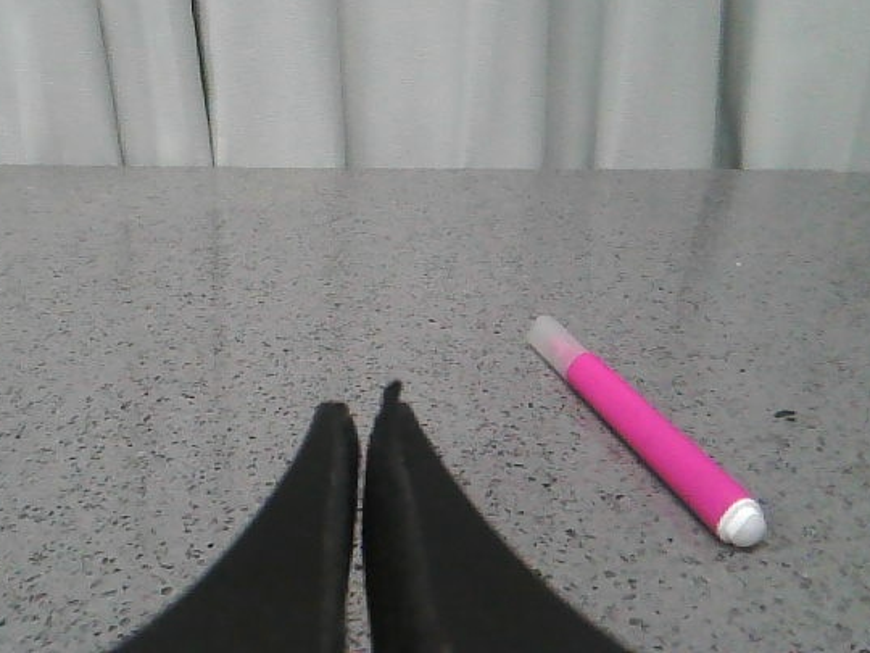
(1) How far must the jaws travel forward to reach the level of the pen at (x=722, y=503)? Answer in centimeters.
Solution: Around 9.5cm.
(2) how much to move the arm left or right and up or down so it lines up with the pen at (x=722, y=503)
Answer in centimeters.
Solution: Right by 10.7cm, then down by 8.5cm.
